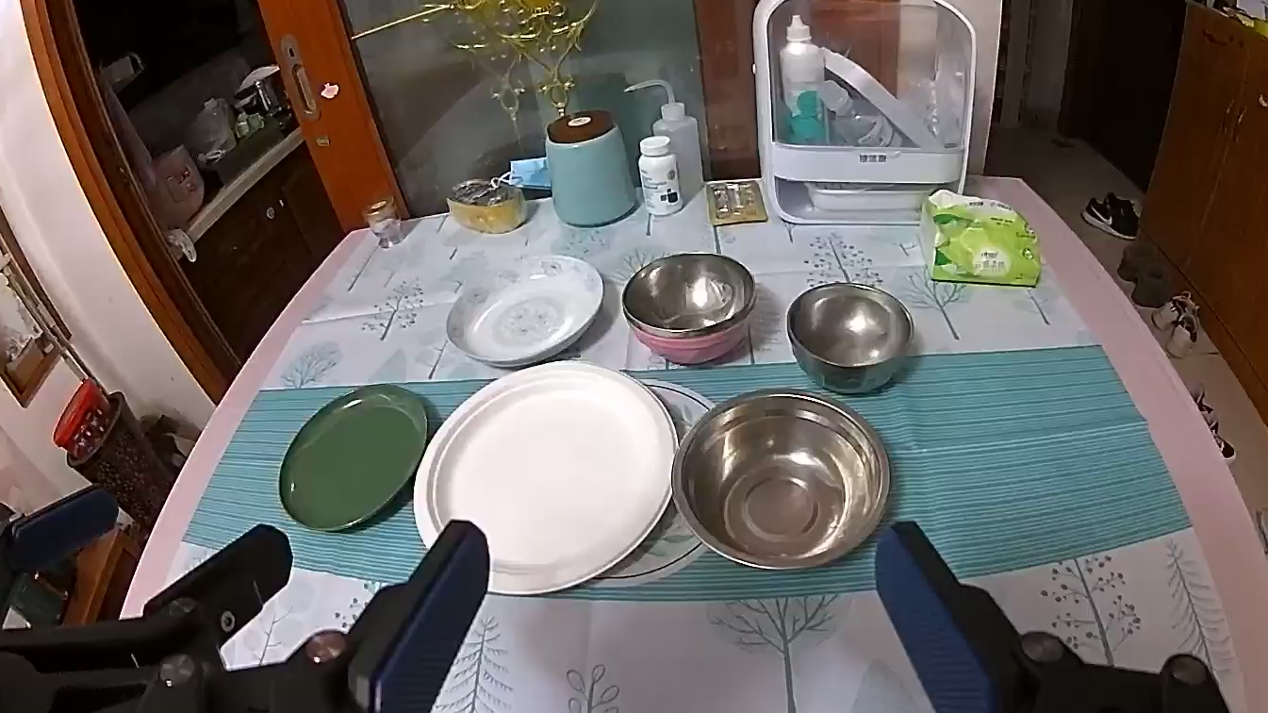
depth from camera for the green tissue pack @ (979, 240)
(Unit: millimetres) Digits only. 560
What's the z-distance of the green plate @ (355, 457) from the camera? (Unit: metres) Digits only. 0.494
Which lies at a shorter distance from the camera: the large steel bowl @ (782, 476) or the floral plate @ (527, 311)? large steel bowl
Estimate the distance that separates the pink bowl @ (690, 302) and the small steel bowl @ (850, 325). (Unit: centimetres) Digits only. 15.3
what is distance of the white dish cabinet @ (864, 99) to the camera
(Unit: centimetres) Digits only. 56.2
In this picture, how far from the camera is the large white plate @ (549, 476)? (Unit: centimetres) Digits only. 46.6
